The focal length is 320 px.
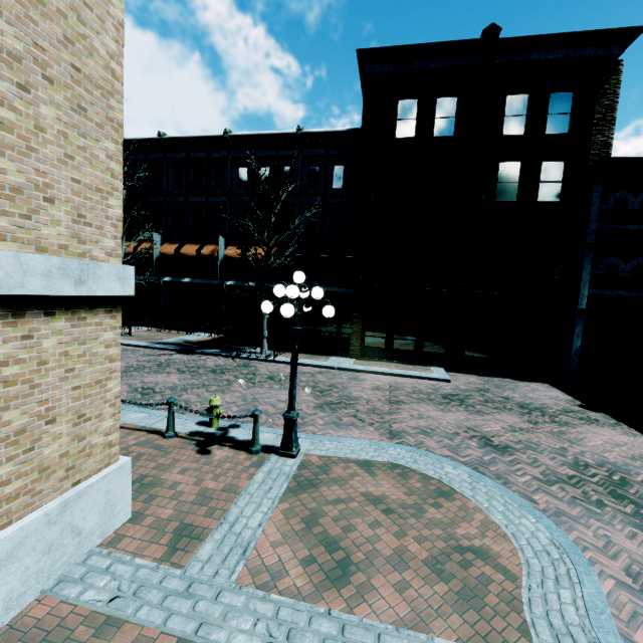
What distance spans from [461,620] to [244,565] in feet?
8.10

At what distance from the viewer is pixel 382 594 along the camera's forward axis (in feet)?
11.9

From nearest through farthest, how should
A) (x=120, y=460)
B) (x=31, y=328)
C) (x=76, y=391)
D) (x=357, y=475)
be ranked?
(x=31, y=328) < (x=76, y=391) < (x=120, y=460) < (x=357, y=475)

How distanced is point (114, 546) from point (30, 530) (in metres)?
1.14

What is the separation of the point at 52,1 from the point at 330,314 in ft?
16.6

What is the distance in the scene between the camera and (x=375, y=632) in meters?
3.19

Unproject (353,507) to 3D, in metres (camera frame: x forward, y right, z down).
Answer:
(5.05, 0.50, 2.93)

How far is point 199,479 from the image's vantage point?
5547mm

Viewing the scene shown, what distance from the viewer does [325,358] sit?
16672mm

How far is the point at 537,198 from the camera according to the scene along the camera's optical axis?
1495 cm

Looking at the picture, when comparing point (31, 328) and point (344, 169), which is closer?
point (31, 328)

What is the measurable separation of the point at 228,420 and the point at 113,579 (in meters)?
4.82

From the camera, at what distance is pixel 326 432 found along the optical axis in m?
8.03

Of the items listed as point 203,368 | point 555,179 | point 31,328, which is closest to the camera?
point 31,328

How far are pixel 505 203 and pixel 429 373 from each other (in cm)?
848

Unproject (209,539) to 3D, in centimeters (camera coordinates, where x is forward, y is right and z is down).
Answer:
(423, -147, 286)

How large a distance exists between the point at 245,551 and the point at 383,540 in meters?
1.85

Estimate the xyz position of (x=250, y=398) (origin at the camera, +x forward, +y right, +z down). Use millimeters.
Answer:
(10180, -2243, 2434)

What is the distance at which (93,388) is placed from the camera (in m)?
3.93

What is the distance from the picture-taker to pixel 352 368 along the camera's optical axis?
14625 millimetres

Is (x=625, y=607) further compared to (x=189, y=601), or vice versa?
(x=625, y=607)

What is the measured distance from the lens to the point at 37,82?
10.1ft

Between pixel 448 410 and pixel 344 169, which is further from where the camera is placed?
pixel 344 169
